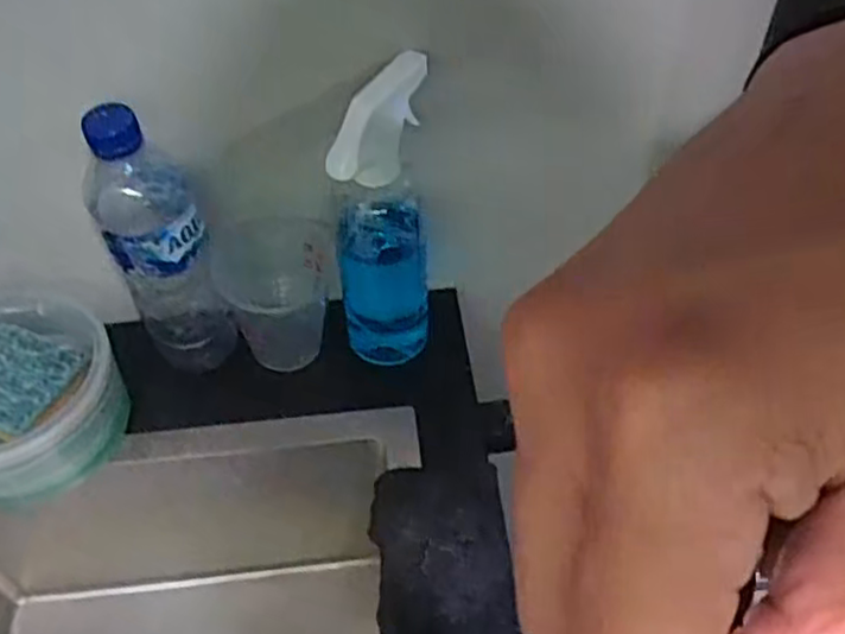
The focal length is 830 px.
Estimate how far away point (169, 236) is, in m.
0.53
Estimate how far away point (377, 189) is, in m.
0.55
